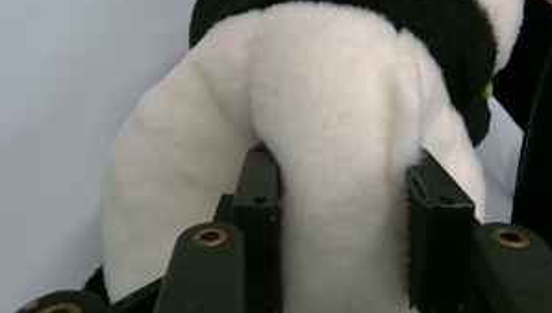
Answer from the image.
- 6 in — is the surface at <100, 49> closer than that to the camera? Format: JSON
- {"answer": false}
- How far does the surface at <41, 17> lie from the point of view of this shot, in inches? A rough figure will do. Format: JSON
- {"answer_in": 8}
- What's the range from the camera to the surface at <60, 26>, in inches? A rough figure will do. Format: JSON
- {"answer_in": 8}
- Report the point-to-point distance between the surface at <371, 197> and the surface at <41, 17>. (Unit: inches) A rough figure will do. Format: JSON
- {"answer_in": 8}
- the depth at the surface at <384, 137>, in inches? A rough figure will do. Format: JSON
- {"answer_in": 4}
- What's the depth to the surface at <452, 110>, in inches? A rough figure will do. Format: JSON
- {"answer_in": 5}
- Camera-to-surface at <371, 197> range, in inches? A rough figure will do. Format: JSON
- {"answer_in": 3}
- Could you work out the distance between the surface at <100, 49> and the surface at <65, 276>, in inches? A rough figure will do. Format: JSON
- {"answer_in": 5}
